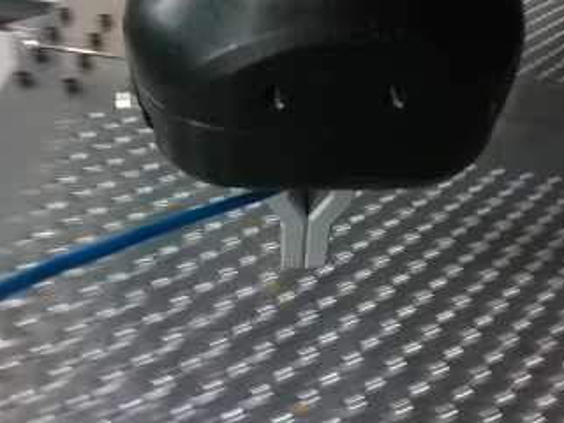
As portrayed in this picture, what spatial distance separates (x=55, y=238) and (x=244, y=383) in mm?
117

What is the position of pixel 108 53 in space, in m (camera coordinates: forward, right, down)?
(0.380, -0.123, -0.111)

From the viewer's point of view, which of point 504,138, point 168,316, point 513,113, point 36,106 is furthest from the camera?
point 513,113

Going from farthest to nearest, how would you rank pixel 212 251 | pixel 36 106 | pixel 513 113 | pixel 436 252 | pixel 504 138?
pixel 513 113, pixel 504 138, pixel 36 106, pixel 436 252, pixel 212 251

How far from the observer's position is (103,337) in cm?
22.5

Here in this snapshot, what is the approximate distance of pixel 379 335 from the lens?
0.251 meters

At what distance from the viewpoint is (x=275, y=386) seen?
0.223m

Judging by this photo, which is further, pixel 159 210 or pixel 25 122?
pixel 25 122

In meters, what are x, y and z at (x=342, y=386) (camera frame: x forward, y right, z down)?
(0.229, 0.026, 0.075)

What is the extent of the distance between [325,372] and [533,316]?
0.119m

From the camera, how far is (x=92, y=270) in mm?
248

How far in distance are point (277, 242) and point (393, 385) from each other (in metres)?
0.091

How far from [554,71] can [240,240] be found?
1.150 ft

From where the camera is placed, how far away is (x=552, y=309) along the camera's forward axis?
0.926 ft

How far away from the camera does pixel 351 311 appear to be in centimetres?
25.8

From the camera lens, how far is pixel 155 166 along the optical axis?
0.306 metres

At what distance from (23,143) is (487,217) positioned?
0.894 ft

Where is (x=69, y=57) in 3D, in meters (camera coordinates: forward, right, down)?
(0.370, -0.146, -0.106)

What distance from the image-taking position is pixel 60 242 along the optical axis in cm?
25.6

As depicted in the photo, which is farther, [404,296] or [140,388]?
[404,296]

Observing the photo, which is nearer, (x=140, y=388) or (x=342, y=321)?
(x=140, y=388)

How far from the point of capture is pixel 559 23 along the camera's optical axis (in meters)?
0.552

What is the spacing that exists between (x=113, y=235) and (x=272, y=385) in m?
0.109
